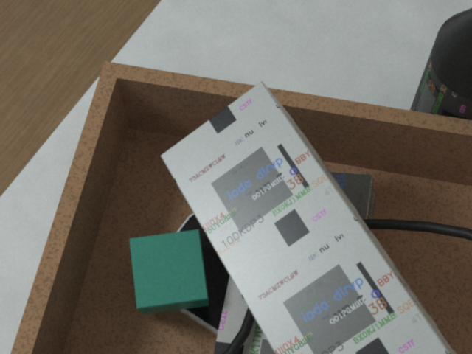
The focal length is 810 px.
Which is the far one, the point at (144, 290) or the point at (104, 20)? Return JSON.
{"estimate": "point at (104, 20)"}
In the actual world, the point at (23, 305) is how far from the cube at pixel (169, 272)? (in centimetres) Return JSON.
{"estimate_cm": 12.5}
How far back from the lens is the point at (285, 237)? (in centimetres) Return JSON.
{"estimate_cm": 46.3}
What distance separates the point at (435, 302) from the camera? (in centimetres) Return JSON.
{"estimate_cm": 58.4}
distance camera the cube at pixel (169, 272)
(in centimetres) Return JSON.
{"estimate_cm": 53.4}
